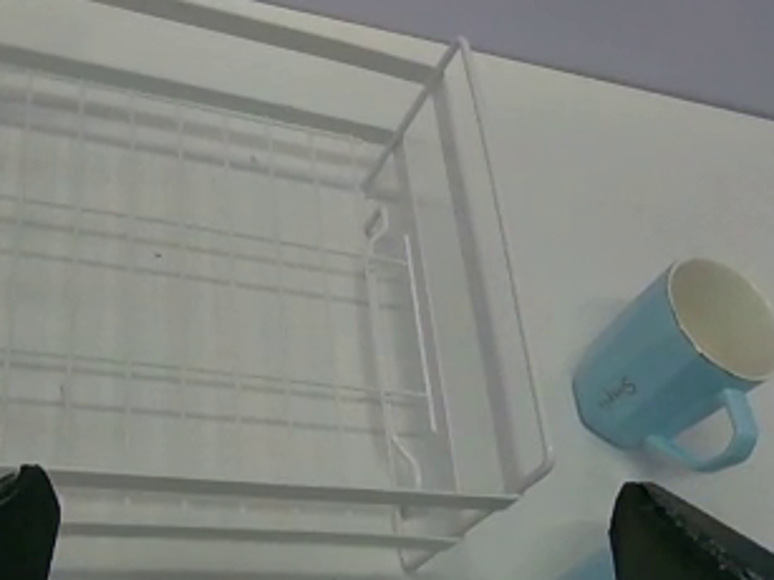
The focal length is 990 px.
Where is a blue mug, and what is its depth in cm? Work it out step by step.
Pixel: (694, 344)
Endpoints: (653, 449), (709, 260)
Size in the image = sqrt((709 - 653)**2 + (449 - 260)**2) = 197 px
Physical size ~ 11.4 cm
Depth = focal length * physical size / size in the image = 990 * 11.4 / 197 = 57.3 cm
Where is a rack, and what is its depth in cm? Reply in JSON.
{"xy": [16, 187], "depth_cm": 52.7}
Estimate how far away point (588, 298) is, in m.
0.678
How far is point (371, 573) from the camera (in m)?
0.504
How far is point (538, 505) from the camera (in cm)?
57.2
